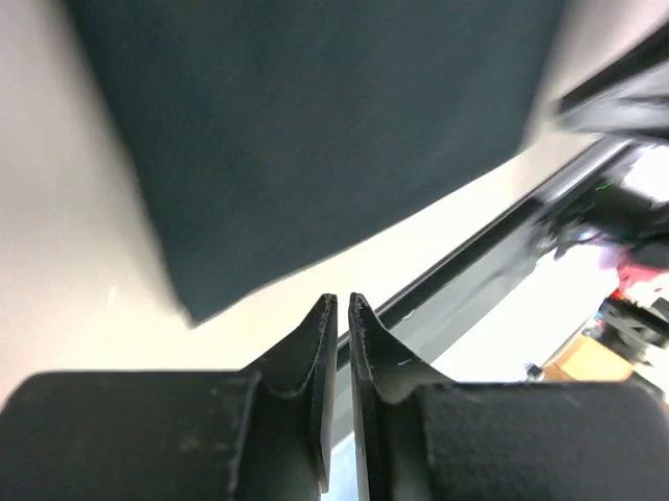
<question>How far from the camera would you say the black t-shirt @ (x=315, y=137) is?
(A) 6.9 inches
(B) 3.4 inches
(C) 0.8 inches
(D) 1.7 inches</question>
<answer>A</answer>
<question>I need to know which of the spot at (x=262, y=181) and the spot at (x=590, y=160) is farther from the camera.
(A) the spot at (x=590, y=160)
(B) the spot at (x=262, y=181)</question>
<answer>A</answer>
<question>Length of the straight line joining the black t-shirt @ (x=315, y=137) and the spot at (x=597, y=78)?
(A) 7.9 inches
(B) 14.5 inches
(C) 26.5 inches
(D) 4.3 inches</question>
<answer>A</answer>
